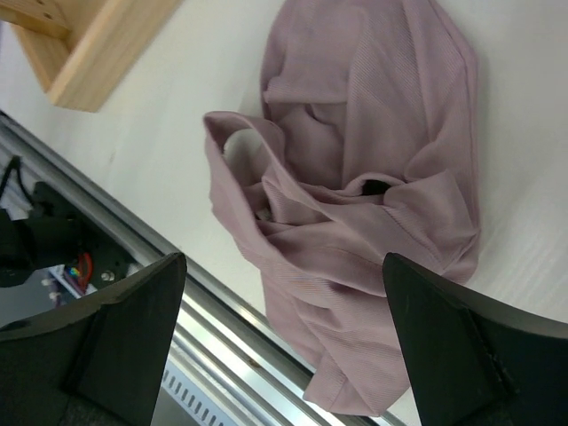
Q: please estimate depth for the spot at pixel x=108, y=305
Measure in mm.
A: around 89 mm
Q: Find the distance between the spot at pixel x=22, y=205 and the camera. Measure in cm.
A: around 50.7 cm
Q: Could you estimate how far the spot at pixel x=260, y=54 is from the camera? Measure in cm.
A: around 31.3 cm
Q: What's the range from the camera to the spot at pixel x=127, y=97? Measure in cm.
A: around 39.5 cm
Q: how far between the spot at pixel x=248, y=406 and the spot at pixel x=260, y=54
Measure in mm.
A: around 347 mm
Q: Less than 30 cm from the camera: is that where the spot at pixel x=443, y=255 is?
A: yes
